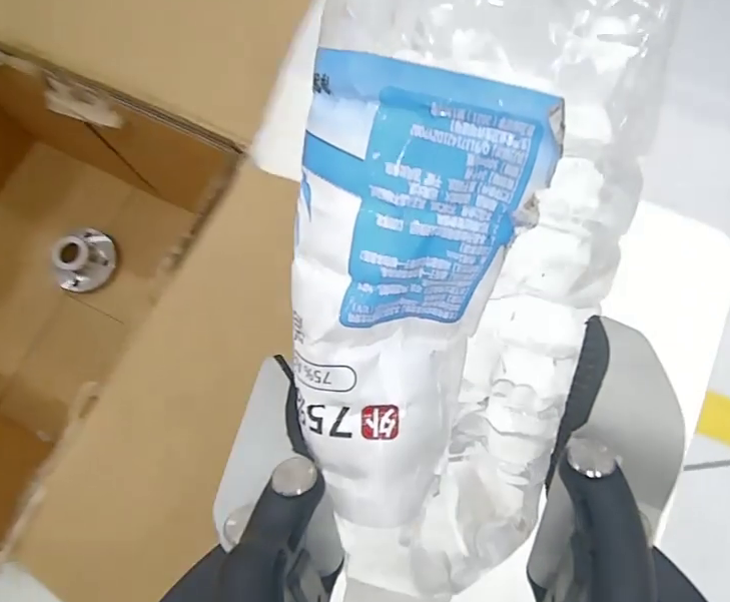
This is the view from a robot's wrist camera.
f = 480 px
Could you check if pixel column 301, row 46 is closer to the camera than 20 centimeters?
No.
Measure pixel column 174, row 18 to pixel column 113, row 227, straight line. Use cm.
22.5
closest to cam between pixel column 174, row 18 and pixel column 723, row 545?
pixel column 174, row 18
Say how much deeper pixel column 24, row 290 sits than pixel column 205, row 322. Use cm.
21.3
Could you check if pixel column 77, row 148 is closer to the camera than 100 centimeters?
Yes.
